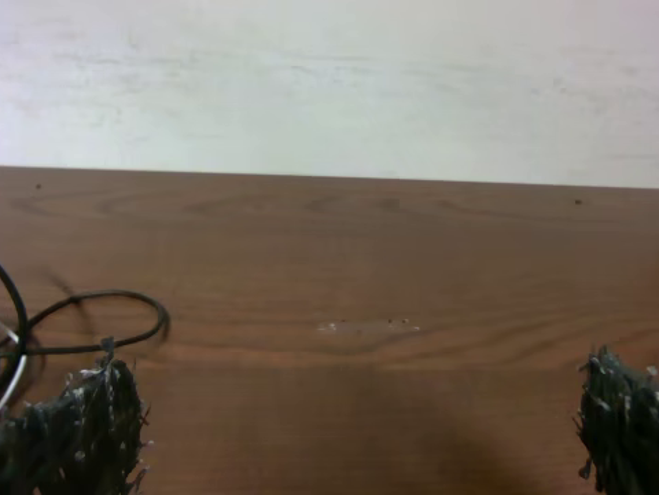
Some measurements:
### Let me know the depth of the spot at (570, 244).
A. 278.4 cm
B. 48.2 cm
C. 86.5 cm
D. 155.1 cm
B

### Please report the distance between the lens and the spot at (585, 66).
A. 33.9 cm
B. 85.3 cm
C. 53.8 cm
C

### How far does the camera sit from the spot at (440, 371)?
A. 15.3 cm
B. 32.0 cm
B

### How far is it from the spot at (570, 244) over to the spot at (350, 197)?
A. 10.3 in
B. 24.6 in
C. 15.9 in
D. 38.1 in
A

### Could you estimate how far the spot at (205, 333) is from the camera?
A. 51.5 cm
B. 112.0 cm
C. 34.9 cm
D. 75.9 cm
C

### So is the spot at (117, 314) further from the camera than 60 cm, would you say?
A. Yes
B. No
B

